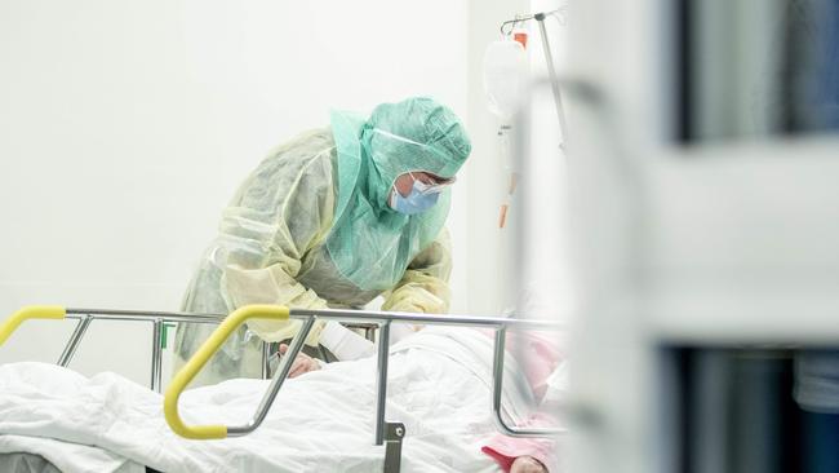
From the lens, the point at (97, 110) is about 386 cm away.
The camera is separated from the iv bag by 337 cm.
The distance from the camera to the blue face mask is 326 cm.
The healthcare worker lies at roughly 324 cm from the camera.
